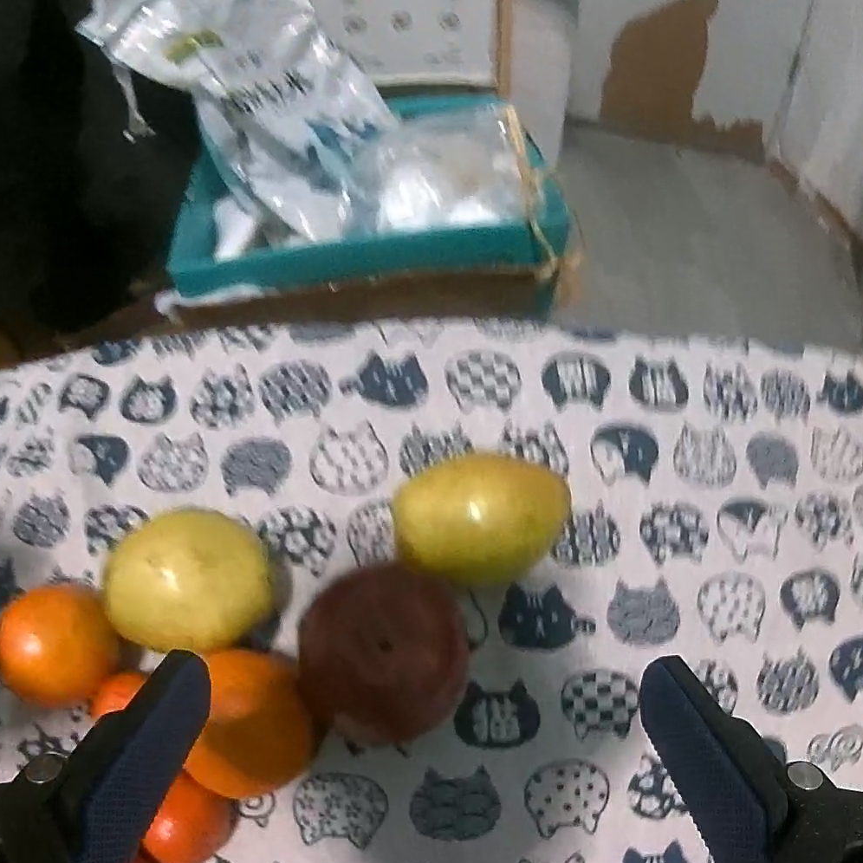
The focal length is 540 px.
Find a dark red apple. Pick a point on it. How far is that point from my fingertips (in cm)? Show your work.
Where the fingertips would meet: at (427, 659), depth: about 12.9 cm
Dark red apple: at (385, 649), depth: about 19.3 cm
Forward = object depth - fingertip depth = 19.3 - 12.9 = 6.4 cm
Right of the fingertips: about -1.5 cm
Down from the fingertips: about 1.4 cm
Straight-line distance = sqrt(forward^2 + right^2 + down^2) = sqrt(6.4^2 + (-1.5)^2 + 1.4^2) = 6.7 cm
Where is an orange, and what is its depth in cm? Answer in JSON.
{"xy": [53, 641], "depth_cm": 18.1}
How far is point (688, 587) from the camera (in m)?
0.25
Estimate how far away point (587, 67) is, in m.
1.02
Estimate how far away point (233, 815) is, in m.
0.21
